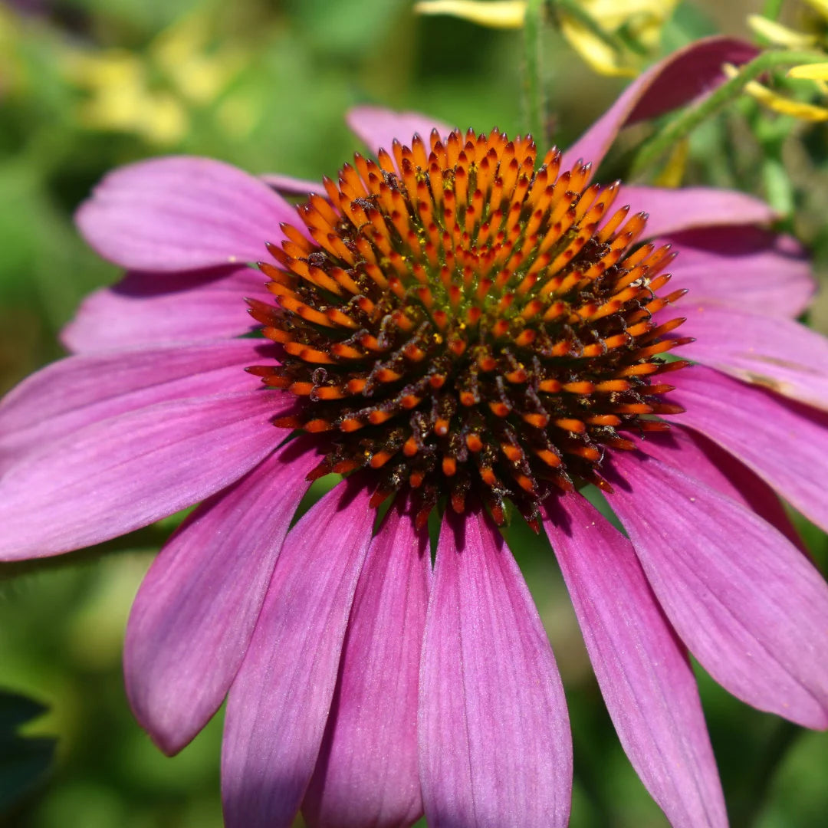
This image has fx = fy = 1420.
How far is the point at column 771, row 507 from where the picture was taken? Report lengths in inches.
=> 5.0 in
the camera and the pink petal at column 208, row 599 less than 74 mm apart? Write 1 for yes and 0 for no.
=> 0
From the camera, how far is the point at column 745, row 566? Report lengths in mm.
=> 115 mm
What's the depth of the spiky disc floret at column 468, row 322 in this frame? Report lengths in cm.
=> 11.9 cm
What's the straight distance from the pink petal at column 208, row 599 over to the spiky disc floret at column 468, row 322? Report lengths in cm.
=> 3.1 cm
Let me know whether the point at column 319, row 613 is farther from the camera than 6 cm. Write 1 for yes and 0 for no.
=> 1
